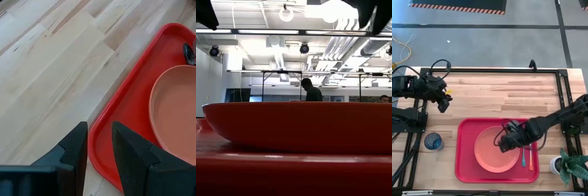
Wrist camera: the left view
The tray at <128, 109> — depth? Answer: 40.2cm.
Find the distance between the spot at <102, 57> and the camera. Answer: Close to 42.5cm.
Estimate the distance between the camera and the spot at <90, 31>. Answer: The spot at <90, 31> sits about 43.8cm away.
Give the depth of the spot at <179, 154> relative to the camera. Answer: Close to 39.5cm.
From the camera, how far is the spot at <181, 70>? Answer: Estimated at 44.2cm.
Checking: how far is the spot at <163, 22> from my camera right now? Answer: About 52.1cm from the camera.
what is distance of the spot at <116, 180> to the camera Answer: Roughly 33.0cm.
